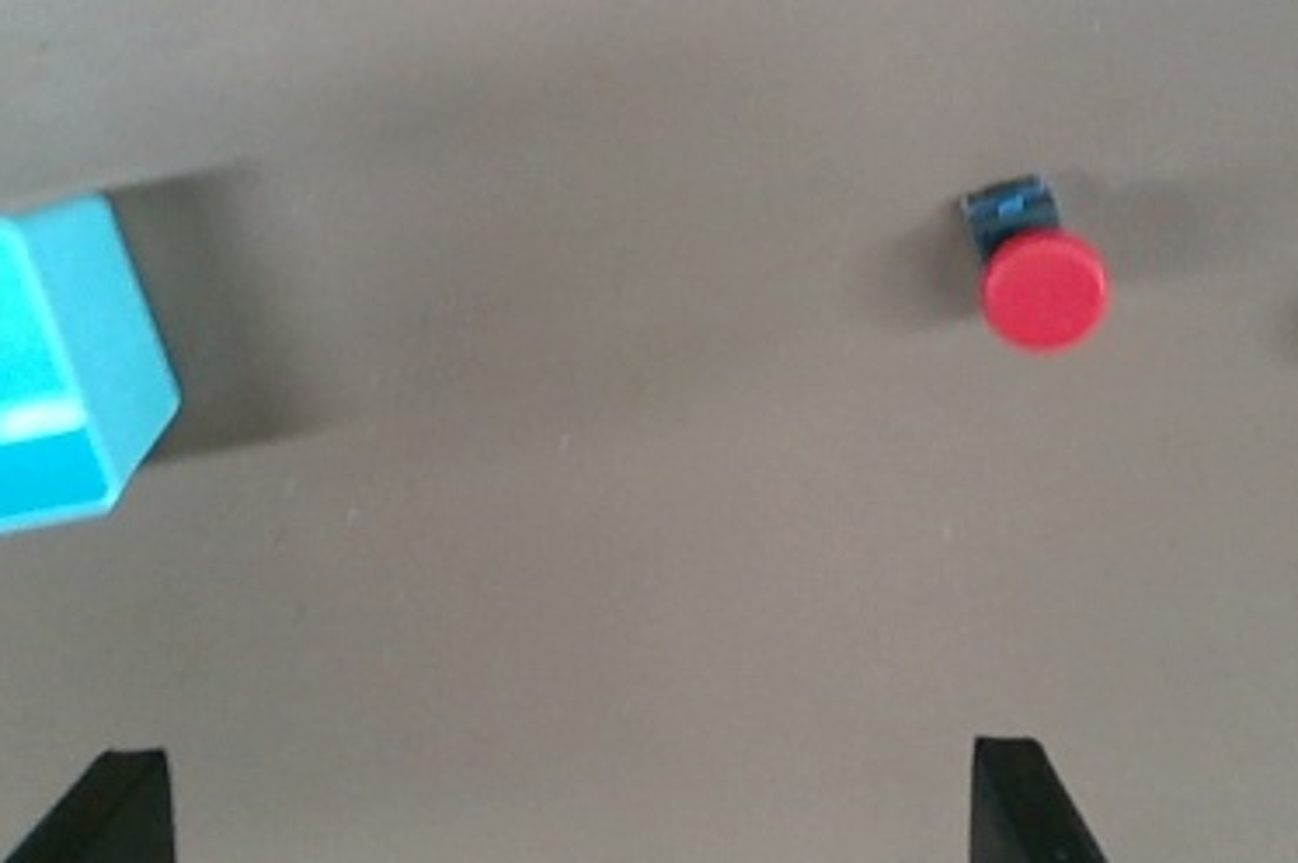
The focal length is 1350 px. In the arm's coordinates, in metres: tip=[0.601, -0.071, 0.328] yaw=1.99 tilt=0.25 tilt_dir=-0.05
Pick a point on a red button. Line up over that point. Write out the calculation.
Red button: pixel (1045, 287)
Going straight down, the gripper lands at: (740, 153)
Offset right in the picture ≈ 0.096 m
Offset up in the picture ≈ -0.024 m
Picture right, in the arm's axes = (cos(yaw), sin(yaw)) = (cos(1.99), sin(1.99)) = (-0.407, 0.913)
Picture up, in the arm's axes = (-sin(yaw), cos(yaw)) = (-0.913, -0.407)
Move = offset right * picture right + offset up * picture up = 0.096 * (-0.407, 0.913) + (-0.024) * (-0.913, -0.407) = (-0.017, 0.097) m
New position = tip + move = (0.601, -0.071) + (-0.017, 0.097) = (0.584, 0.026) m
Length of the move = sqrt((-0.017)^2 + 0.097^2) = 0.098 m
Already lined up (within 0.02 m)? 0.098 >= 0.02, so no
